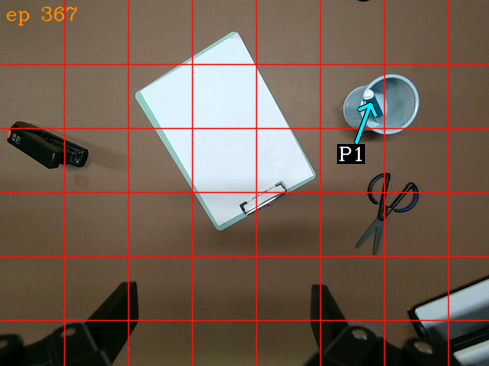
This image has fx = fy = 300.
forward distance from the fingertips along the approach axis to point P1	12.4 inches
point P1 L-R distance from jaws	right: 8.2 inches
